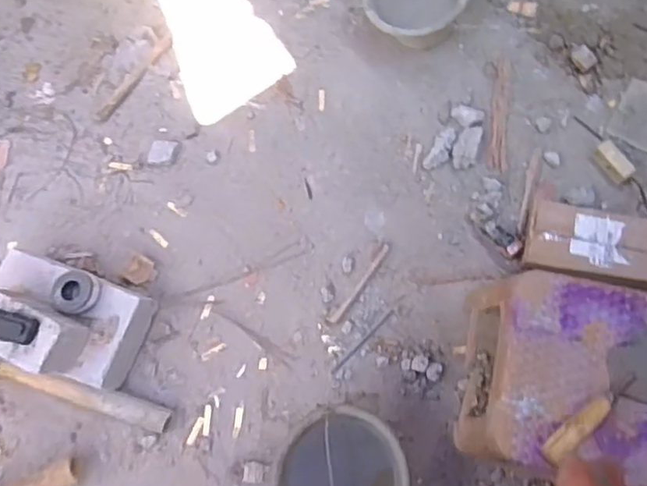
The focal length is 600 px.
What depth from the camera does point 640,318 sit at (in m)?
0.853

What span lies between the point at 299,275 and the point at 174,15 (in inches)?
30.81

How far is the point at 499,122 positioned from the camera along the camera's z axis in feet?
4.584

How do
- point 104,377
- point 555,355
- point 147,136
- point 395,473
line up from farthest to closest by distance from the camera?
point 147,136, point 104,377, point 395,473, point 555,355

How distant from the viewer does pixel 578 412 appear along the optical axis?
815 millimetres

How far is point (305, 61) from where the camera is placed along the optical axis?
1.537m

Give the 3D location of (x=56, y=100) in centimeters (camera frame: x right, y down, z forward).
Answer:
(-65.7, -36.5, 157.1)

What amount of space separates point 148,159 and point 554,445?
1125 mm

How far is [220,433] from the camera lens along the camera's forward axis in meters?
1.350

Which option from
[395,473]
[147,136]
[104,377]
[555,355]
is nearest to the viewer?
[555,355]

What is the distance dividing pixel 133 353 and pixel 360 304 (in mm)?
488

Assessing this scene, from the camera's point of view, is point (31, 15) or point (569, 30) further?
point (31, 15)

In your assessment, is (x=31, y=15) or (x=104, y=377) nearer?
(x=104, y=377)

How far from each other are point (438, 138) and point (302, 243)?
0.405 m

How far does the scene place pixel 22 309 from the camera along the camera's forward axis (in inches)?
49.86

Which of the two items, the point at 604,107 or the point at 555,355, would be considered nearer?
the point at 555,355

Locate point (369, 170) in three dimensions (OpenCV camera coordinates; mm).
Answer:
(113, -176, 1421)

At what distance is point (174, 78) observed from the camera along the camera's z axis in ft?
5.104

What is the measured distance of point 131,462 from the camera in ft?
4.474

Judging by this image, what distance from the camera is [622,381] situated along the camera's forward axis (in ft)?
2.766

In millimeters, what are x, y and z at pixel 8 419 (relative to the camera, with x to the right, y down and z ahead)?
(-633, 349, 1396)

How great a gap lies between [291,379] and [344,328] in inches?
5.96

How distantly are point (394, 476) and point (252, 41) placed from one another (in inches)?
42.44
